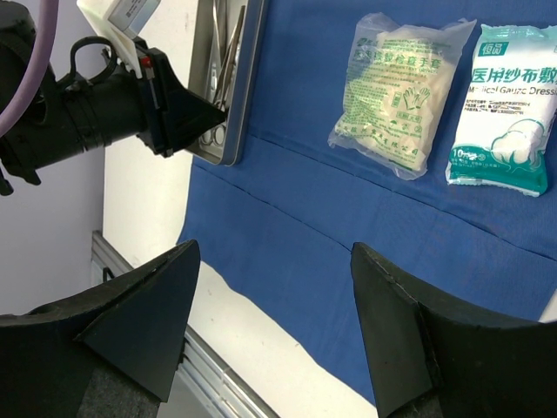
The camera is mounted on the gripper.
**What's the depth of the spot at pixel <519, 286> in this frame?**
Around 23.1 cm

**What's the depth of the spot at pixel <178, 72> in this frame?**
Around 48.5 cm

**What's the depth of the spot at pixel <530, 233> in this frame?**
Around 22.4 cm

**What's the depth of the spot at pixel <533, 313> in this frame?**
Around 22.8 cm

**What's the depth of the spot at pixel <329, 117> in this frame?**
Around 32.2 cm

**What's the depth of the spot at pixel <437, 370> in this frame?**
Around 6.3 cm

